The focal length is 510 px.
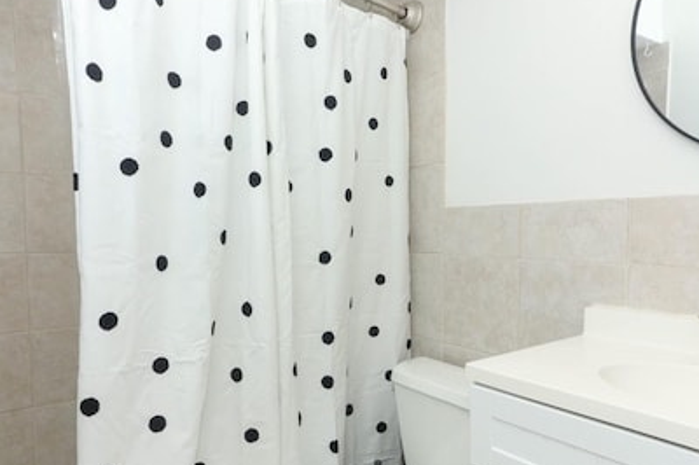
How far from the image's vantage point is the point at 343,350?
1.55 meters

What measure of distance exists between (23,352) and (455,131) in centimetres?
170

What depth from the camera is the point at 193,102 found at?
1.27m

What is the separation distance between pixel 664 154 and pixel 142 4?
1232mm

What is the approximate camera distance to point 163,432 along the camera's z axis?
1205 millimetres

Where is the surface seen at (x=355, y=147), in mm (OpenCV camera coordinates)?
(20, -265, 1622)

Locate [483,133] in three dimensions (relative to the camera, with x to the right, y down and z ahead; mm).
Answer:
(404, -294, 1548)

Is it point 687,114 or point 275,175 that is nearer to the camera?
point 687,114

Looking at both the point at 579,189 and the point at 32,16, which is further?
the point at 32,16

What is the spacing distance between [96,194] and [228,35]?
506mm

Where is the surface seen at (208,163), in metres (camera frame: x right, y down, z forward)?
(-0.35, -0.17, 1.27)

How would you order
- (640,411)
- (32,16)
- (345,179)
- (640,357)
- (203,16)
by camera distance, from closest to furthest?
(640,411) < (640,357) < (203,16) < (345,179) < (32,16)

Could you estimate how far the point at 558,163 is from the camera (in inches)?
53.2

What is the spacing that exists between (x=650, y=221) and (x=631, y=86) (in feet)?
1.06

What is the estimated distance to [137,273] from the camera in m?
1.17

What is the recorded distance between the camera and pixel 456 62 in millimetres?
1634

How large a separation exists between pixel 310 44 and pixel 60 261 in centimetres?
123

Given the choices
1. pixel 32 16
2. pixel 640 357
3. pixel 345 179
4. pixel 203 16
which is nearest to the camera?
pixel 640 357

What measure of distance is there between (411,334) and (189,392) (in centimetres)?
82

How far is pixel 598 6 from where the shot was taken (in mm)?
1284

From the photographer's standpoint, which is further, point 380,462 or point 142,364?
point 380,462

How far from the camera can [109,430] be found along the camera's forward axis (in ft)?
3.74

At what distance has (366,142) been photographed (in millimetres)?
1665
